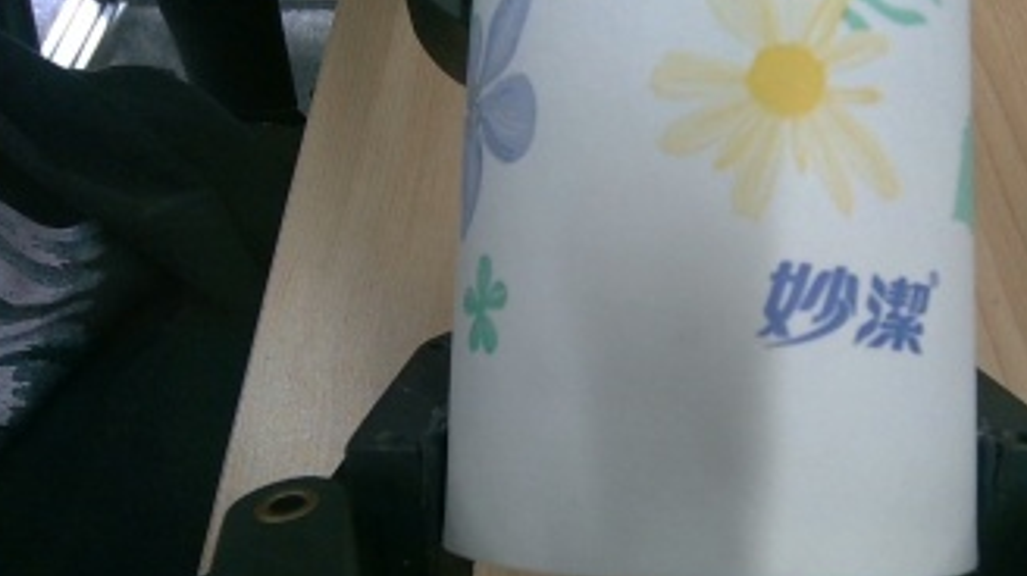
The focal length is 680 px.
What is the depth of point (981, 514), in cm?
7.1
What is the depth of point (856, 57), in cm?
6.0
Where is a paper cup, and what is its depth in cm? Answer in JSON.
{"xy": [715, 405], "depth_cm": 5.7}
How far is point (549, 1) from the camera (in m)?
0.06
